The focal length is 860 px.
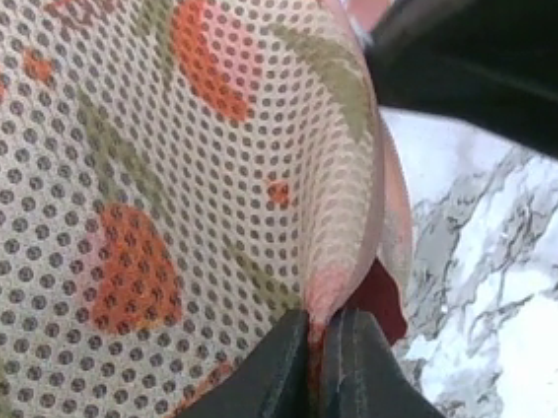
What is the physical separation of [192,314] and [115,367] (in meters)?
0.016

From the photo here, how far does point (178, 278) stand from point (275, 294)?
19 mm

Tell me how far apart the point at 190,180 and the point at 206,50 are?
0.032 meters

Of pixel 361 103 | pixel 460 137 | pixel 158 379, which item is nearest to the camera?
pixel 158 379

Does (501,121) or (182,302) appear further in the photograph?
(501,121)

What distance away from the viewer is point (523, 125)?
0.183 metres

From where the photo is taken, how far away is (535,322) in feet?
0.898

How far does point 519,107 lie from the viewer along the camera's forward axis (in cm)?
18.4

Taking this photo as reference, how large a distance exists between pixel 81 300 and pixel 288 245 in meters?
0.041

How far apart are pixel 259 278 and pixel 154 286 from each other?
2.1 cm

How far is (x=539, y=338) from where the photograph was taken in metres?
0.272

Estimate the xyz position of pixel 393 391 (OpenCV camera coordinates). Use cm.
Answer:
(1.4, 2.2, 10.2)

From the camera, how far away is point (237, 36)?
0.595ft

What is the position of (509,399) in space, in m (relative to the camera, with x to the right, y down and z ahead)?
(0.073, 0.060, 0.262)

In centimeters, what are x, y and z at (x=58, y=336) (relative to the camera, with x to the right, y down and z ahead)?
(-3.5, 2.0, 14.1)

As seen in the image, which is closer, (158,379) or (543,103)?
(158,379)

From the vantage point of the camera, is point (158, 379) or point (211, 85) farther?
point (211, 85)

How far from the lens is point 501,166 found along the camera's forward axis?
0.282 m

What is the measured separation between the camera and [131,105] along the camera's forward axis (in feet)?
0.524

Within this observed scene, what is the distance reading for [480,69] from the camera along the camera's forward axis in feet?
0.568

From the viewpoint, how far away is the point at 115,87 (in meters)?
0.158

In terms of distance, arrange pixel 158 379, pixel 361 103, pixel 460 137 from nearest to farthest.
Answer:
pixel 158 379
pixel 361 103
pixel 460 137

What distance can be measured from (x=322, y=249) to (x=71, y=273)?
0.043 m
